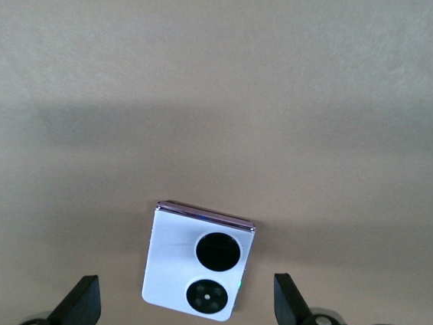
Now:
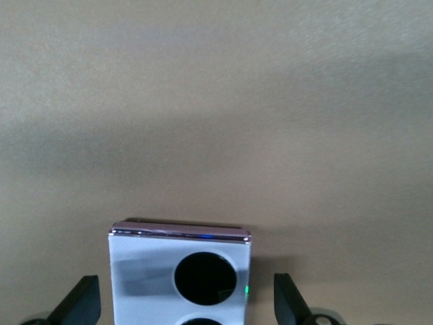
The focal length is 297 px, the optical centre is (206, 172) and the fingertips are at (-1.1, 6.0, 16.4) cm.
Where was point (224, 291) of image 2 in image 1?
[229, 263]
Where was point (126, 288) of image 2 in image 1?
[160, 249]
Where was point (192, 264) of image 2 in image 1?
[210, 240]
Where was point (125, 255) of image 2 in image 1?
[164, 225]
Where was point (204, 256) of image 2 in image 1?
[220, 235]
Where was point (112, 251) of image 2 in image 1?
[155, 221]
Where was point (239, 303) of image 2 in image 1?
[238, 273]
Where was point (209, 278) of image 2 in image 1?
[220, 252]
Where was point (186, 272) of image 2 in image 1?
[205, 244]
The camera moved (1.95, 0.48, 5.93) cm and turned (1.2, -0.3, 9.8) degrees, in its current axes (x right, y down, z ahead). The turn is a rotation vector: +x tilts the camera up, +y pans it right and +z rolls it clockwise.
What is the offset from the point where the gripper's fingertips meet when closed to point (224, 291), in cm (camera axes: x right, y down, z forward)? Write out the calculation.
Match in image 1: (229, 263)
Lens distortion: small
With the camera's turn undone = (229, 263) rotated by (-1.2, 0.3, -9.8) degrees = (247, 264)
Disparity in y = 264 - 291 = -27 px
Pixels from centre = 264 - 172 = 92 px
Depth = (focal length * move down - pixels from centre * move ahead) / disparity = (297 * 0.48 - 92 * 5.93) / (-27) = (142.56 - 545.56) / (-27) = -403 / (-27) = 14.9 cm
Right of the camera = (x - centre x) * depth / focal length = (224 - 206) * 14.9 / 297 = 0.9 cm
Down from the camera = (y - centre y) * depth / focal length = (291 - 172) * 14.9 / 297 = 6.0 cm
Offset = (right, down, depth) - fingertips = (0.9, 6.0, 14.9) - (-1.1, 6.0, 16.4) = (2.0, 0.0, -1.5) cm
Between the fingers? yes
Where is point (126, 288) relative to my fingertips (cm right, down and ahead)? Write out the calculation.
Match in image 1: (160, 249)
Lens distortion: small
With the camera's turn undone = (160, 249) rotated by (-1.2, 0.3, -9.8) degrees = (176, 262)
Disparity in x = 176 - 126 = 50 px
Pixels from centre = 176 - 206 = -30 px
Depth = (focal length * move right - pixels from centre * move ahead) / disparity = (297 * 1.95 - (-30) * 5.93) / 50 = (579.15 - (-177.9)) / 50 = 757.05 / 50 = 15.1 cm
Right of the camera = (x - centre x) * depth / focal length = (126 - 206) * 15.1 / 297 = -4.1 cm
Down from the camera = (y - centre y) * depth / focal length = (288 - 172) * 15.1 / 297 = 5.9 cm
Offset = (right, down, depth) - fingertips = (-4.1, 5.9, 15.1) - (-1.1, 6.0, 16.4) = (-3.0, -0.1, -1.3) cm
Between the fingers? maybe
